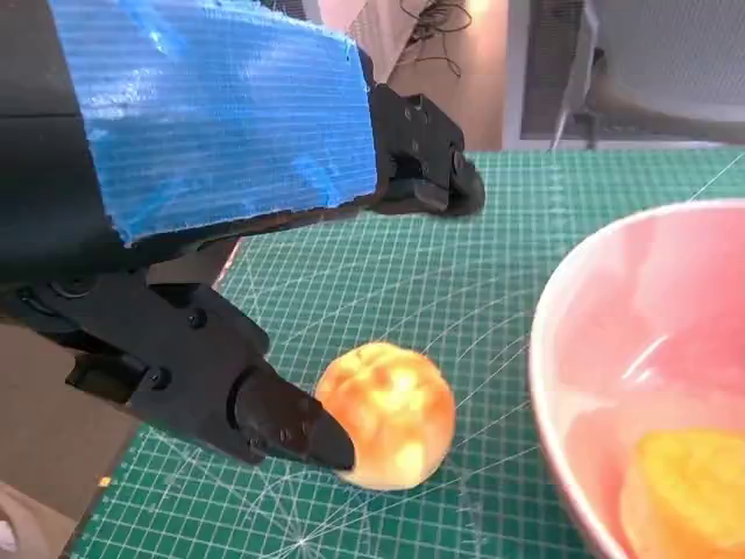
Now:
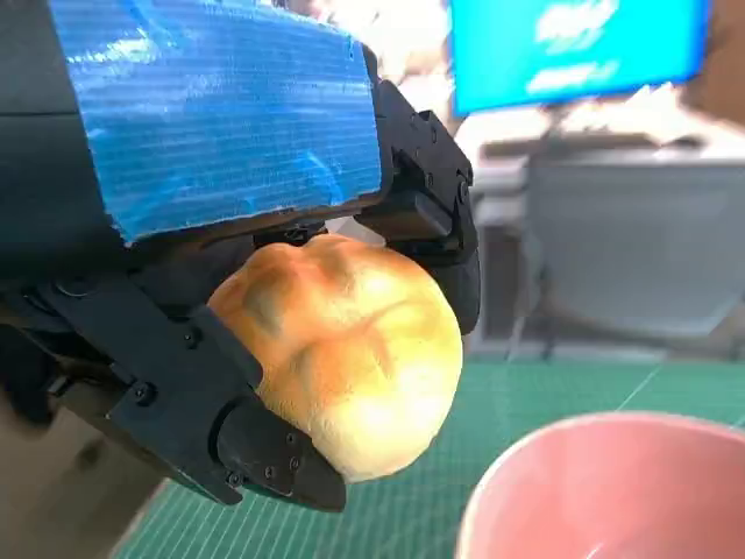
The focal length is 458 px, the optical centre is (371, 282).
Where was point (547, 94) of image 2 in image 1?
out of view
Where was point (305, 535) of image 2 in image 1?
[359, 325]
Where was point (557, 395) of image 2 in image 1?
[620, 187]
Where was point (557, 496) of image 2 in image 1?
[628, 287]
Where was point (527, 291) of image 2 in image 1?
[580, 77]
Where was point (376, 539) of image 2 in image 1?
[429, 328]
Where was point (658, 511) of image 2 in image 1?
[734, 300]
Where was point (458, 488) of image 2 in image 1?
[510, 281]
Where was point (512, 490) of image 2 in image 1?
[585, 281]
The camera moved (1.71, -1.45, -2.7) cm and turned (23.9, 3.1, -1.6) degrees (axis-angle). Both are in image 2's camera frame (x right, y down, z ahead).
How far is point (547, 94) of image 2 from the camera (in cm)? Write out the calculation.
Match in image 1: out of view, so can't triangulate
Estimated depth ≈ 110.7 cm
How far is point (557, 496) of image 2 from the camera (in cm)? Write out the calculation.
Match in image 1: (628, 287)
Lens distortion: small
Without the rotation = (628, 287) rotated by (-23.9, -3.1, 1.6) degrees = (617, 495)
Shift in x = 617 - 557 = 60 px
Pixels from centre = 617 - 371 = 246 px
Depth = (focal length * move right - pixels from centre * move ahead) / shift = (458 * 1.71 - 246 * (-2.7)) / 60 = (783.18 - (-664.2)) / 60 = 1447.38 / 60 = 24.1 cm
